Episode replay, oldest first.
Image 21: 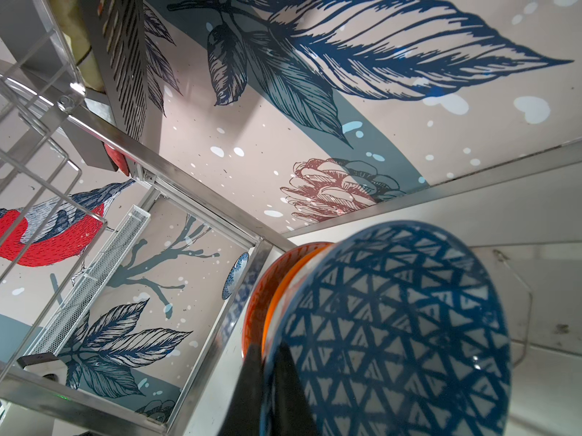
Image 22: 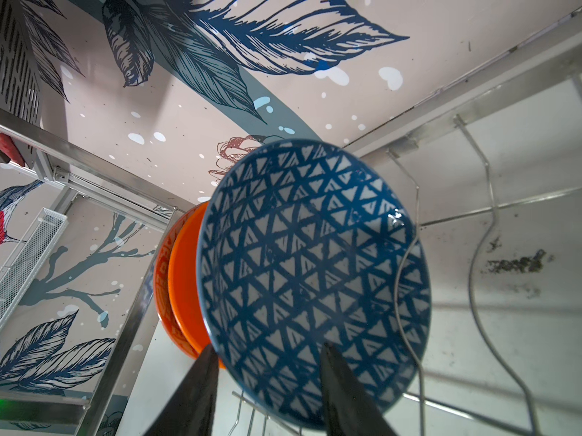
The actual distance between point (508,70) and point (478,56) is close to 35 millimeters.
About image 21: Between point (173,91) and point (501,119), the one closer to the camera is point (501,119).
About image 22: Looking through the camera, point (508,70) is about 210 millimeters away.
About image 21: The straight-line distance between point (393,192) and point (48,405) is 407 millimeters.
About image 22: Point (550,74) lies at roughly 179 millimeters from the camera.
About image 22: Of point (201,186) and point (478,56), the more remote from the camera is point (201,186).
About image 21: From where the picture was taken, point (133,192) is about 729 millimeters away.
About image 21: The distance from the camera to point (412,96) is 261 millimeters.
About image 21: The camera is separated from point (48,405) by 140 millimeters.
